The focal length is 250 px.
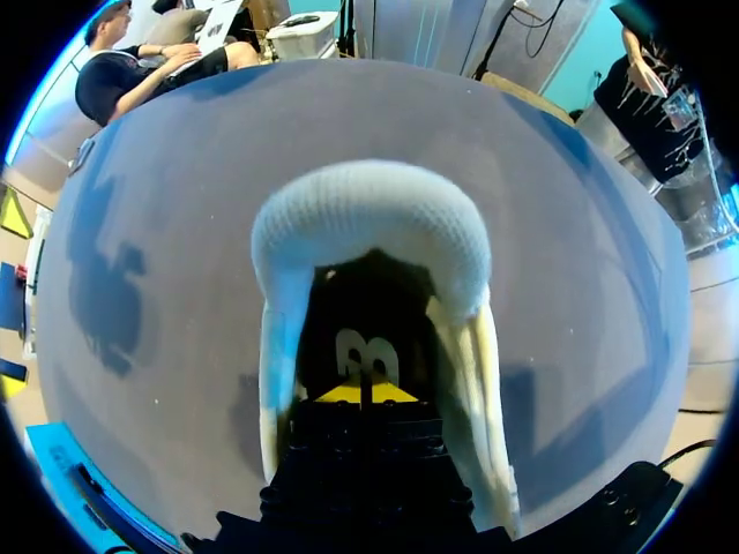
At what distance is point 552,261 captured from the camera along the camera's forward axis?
0.159m

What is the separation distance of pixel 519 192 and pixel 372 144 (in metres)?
0.129

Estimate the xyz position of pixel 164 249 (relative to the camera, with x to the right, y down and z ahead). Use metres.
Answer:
(-0.175, -0.028, 0.155)

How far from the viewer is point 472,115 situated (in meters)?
0.184

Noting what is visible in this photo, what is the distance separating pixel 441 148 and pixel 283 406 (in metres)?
0.204

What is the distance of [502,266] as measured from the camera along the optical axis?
0.515 ft

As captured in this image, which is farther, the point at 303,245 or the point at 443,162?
the point at 443,162

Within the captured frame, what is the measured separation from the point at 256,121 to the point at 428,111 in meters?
0.164

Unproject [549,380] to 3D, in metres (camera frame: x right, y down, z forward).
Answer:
(0.143, 0.077, 0.141)

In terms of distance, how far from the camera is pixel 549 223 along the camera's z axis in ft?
0.541

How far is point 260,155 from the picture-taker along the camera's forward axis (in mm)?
171

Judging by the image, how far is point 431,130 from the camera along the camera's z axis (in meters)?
0.178

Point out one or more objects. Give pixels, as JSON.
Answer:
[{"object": "insole", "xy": [360, 354]}]

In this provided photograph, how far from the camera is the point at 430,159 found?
0.172 metres

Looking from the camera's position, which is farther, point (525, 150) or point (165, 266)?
point (525, 150)

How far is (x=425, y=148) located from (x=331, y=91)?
11.6cm

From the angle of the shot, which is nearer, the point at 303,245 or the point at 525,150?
the point at 303,245

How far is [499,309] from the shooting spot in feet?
0.496
